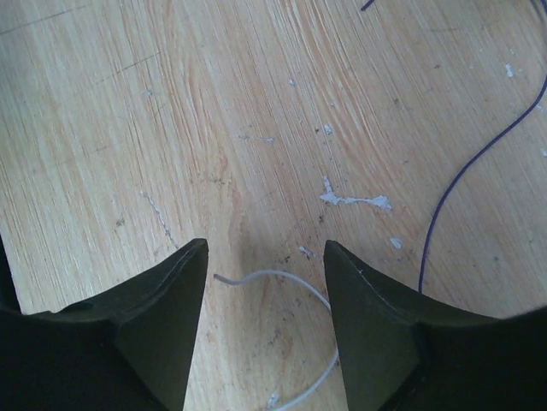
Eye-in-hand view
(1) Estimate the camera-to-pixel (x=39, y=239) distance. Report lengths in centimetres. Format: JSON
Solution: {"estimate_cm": 18.9}
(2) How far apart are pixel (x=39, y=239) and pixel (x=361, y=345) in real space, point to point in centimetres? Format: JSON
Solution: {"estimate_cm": 18.7}
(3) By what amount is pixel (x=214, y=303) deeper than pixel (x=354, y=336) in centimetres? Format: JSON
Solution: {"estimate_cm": 8.4}
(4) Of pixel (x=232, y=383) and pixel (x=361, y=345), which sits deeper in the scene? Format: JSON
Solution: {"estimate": "pixel (x=232, y=383)"}
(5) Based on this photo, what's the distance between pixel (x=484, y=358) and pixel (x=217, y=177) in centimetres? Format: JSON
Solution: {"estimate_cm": 16.4}
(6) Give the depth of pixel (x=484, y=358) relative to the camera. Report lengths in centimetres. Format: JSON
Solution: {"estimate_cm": 4.5}
